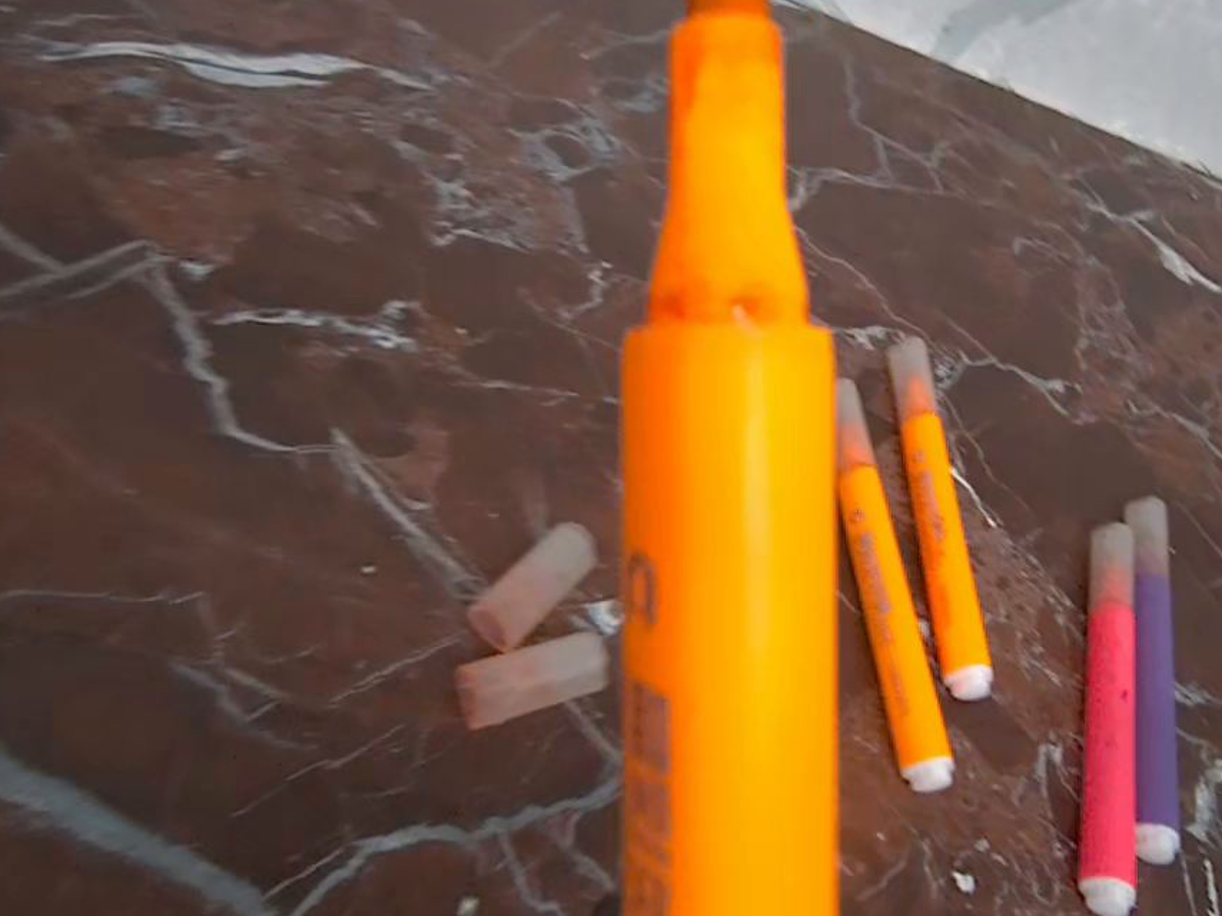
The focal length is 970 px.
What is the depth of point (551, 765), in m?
0.248
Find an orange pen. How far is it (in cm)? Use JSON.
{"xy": [726, 355], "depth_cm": 6.2}
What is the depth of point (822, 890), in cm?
6.6
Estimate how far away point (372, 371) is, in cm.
29.2
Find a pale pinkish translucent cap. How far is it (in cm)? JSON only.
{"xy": [916, 397], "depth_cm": 36.5}
